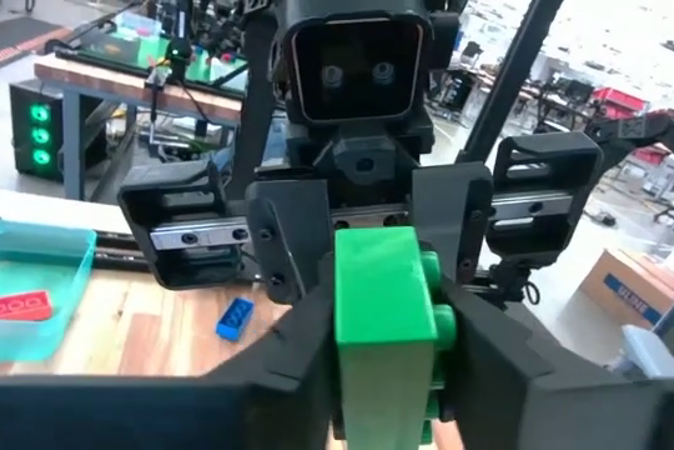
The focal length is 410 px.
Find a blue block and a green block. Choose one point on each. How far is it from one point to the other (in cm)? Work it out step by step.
Blue block: pixel (232, 324), depth ≈ 56.7 cm
Green block: pixel (385, 326), depth ≈ 8.2 cm
Difference across the image ≈ 21.2 cm
Depth difference = 56.7 − 8.2 = 48.5 cm
Distance = √(difference across the image² + depth difference²) = √(21.2² + 48.5²) = 52.9 cm
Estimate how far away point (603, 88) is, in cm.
438.6
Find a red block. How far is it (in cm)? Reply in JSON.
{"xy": [24, 306], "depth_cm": 45.6}
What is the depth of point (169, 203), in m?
0.171
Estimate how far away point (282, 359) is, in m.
0.064
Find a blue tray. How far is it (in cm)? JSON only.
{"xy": [19, 258], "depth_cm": 55.7}
